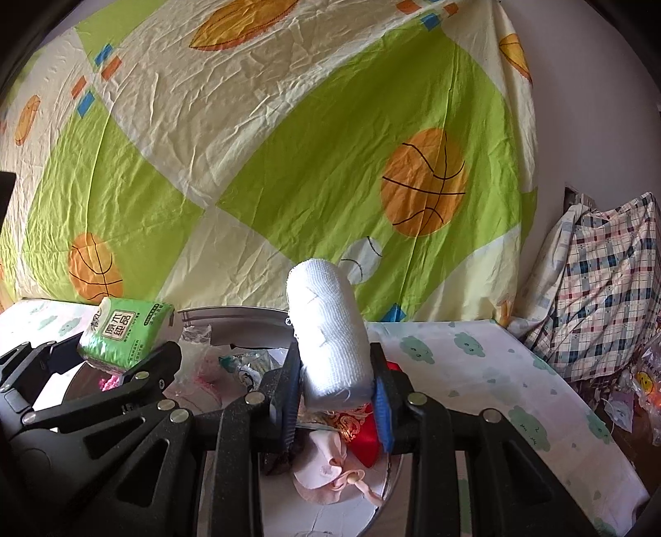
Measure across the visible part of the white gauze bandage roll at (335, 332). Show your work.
Real size: about 3.1 cm
Edges: (298, 340), (365, 327)
Apparent size = sqrt((365 - 298)^2 + (340 - 327)^2) = 68 px
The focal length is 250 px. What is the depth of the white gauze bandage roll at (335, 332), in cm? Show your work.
Distance from the camera = focal length * real size / apparent size = 250 * 3.1 / 68 = 11.4 cm
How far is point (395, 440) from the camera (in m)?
0.065
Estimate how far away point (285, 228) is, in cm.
34.1
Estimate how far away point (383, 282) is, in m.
0.377
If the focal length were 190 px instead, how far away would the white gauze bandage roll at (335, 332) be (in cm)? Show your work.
Distance from the camera = focal length * real size / apparent size = 190 * 3.1 / 68 = 8.7 cm
